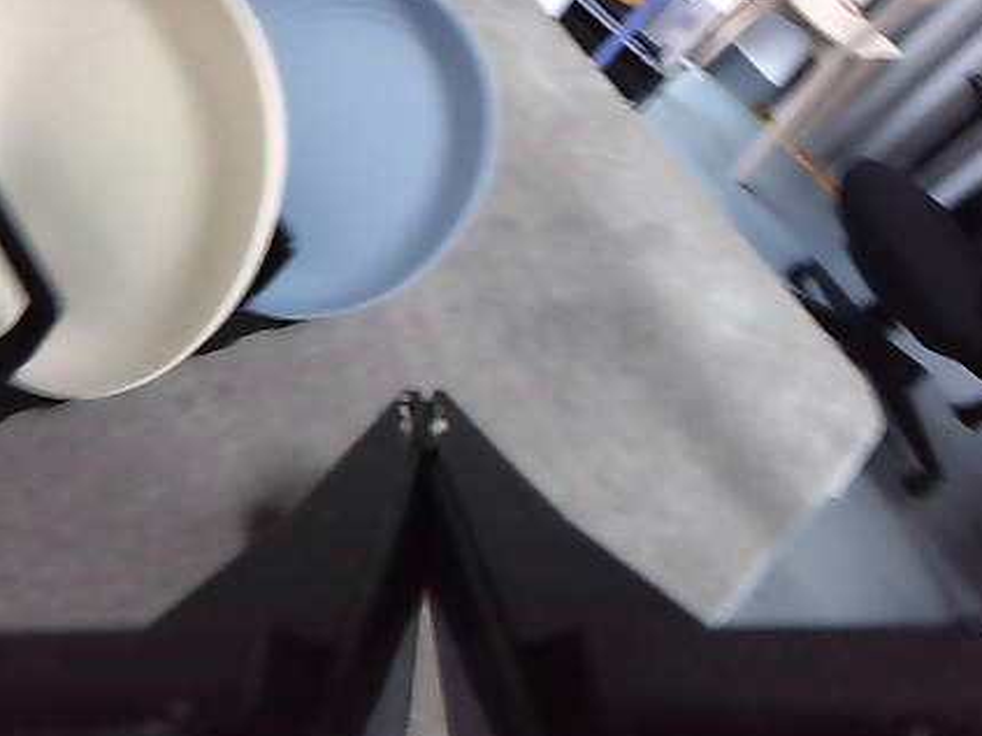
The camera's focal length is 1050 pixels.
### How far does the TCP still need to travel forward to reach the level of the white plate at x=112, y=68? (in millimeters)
around 348 mm

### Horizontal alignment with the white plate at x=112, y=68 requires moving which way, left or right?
left

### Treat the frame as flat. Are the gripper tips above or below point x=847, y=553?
above

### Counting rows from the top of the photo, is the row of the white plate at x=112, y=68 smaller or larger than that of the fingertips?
smaller

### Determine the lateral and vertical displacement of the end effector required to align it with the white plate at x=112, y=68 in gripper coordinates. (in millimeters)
left 138 mm, down 31 mm

